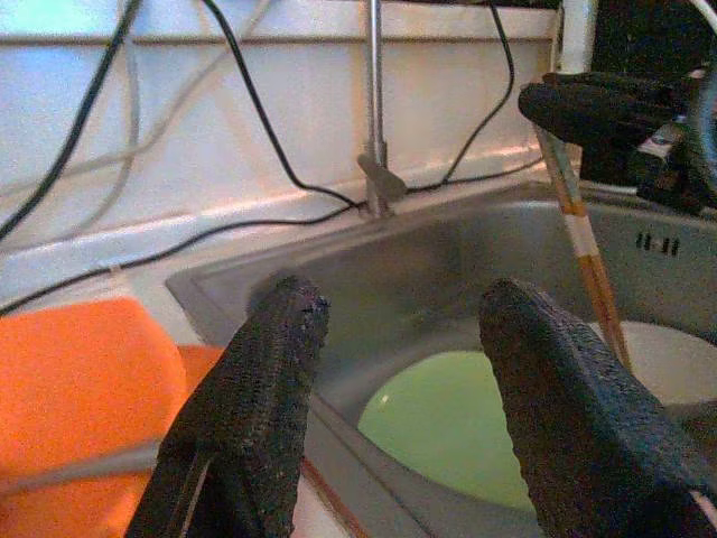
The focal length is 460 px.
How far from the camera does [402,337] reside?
562 millimetres

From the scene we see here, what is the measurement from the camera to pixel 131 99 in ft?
1.330

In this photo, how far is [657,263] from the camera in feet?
1.718

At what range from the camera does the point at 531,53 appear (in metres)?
0.696

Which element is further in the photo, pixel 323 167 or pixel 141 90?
pixel 323 167

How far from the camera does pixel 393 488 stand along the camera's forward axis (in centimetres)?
19.5

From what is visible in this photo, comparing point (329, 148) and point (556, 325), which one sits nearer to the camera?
point (556, 325)

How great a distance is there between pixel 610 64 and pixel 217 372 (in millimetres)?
673

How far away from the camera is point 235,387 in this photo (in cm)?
6.8

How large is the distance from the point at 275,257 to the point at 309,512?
11.61 inches

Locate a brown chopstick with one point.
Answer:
(583,246)

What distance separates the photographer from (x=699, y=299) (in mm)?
499

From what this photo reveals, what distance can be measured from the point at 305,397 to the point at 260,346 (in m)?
0.014

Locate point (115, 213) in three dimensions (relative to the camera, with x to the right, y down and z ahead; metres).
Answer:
(-0.241, -0.058, 0.439)

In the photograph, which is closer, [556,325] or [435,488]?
[556,325]

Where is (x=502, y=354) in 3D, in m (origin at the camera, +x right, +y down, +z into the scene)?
(0.028, 0.016, 0.091)

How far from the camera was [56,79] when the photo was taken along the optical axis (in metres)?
0.373

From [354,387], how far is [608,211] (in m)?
0.378
